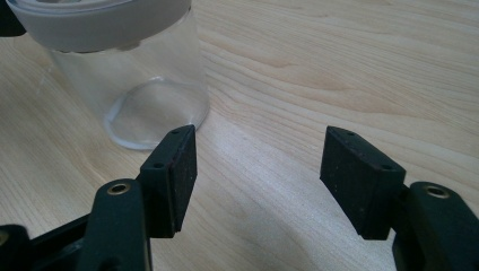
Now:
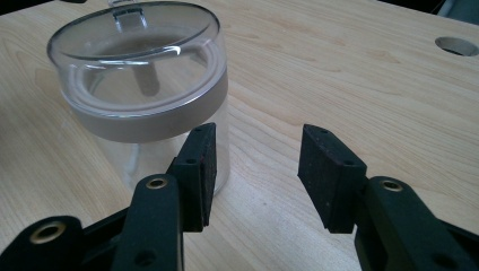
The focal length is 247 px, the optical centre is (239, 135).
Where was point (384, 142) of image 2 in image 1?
[371, 77]
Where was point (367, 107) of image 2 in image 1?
[355, 47]
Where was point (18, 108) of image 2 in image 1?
out of view
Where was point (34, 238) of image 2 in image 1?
on the gripper
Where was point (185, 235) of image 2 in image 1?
hidden
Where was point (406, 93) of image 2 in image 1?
[396, 31]
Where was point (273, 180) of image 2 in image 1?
[255, 116]
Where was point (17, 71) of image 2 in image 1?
out of view
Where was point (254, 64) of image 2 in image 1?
[238, 16]
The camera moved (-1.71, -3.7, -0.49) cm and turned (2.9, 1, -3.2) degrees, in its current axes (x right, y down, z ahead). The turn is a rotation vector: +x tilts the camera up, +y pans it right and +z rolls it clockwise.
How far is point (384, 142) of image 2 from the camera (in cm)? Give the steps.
Same point in image 1: (371, 77)
Lens distortion: small
With the camera's turn undone = (371, 77) rotated by (-2.9, -1, 3.2) degrees = (367, 98)
Disparity in y = 98 − 142 = -44 px
Pixels from centre = 98 − 135 = -37 px
Depth = (focal length × move down − pixels from centre × move ahead) / disparity = (247 × (-3.7) − (-37) × (-0.49)) / (-44) = (-913.9 − 18.13) / (-44) = -932.03 / (-44) = 21.2 cm
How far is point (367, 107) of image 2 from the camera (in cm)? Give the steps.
Same point in image 1: (355, 47)
Lens distortion: small
With the camera's turn undone = (355, 47) rotated by (-2.9, -1, 3.2) degrees = (352, 68)
Disparity in y = 68 − 107 = -39 px
Pixels from centre = 68 − 135 = -67 px
Depth = (focal length × move down − pixels from centre × move ahead) / disparity = (247 × (-3.7) − (-67) × (-0.49)) / (-39) = (-913.9 − 32.83) / (-39) = -946.73 / (-39) = 24.3 cm
